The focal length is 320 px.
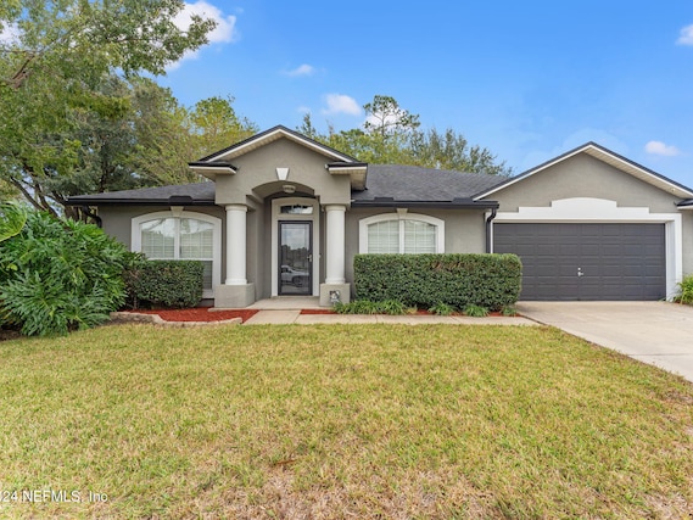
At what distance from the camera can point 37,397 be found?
3.44 m

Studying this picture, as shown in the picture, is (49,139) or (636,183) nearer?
(636,183)

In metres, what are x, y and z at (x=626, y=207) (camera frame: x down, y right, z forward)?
(-1.64, 8.76, 9.58)

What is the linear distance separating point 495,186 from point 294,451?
9423mm

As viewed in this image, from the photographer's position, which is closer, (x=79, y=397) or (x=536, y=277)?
(x=79, y=397)

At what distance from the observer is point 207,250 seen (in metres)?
10.0

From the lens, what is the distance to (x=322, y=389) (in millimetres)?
3487

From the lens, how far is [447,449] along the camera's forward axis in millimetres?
2365

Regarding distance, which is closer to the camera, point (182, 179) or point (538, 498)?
point (538, 498)

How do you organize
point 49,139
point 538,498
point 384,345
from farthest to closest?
point 49,139 → point 384,345 → point 538,498

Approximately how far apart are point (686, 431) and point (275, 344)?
15.8ft

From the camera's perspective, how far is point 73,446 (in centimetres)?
257

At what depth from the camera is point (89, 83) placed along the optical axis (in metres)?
9.11

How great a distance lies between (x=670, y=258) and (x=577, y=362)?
29.0 ft

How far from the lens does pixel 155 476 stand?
221 cm

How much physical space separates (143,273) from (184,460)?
23.9ft

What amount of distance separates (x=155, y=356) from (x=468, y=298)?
6.55 meters

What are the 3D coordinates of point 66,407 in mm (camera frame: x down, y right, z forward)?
(1388, -2628, 3188)

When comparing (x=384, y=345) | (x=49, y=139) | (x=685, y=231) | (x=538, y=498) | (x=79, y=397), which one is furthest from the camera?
(x=49, y=139)

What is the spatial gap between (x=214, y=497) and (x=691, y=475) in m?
3.10

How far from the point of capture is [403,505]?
1.89m

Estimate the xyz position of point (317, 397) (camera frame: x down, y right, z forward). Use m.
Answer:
(1.39, -0.28, 3.28)

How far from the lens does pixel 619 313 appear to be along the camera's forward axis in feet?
25.3
